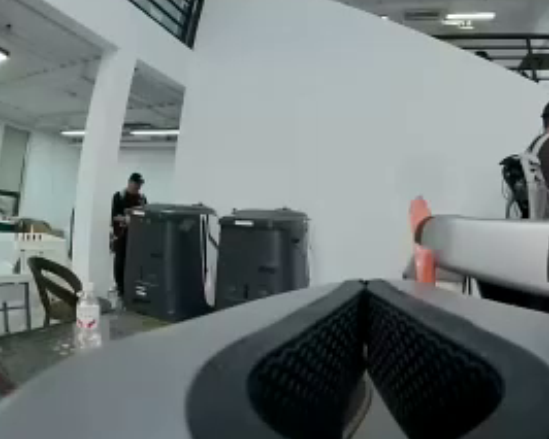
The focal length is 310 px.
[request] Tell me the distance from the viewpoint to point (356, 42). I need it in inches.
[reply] About 108.5 inches
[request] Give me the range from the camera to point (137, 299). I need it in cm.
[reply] About 254.6 centimetres
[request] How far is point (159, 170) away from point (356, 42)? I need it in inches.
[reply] About 144.5 inches
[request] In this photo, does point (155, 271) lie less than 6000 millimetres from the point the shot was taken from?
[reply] Yes
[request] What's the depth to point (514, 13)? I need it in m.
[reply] About 4.477 metres
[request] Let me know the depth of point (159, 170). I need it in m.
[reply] About 5.081 metres
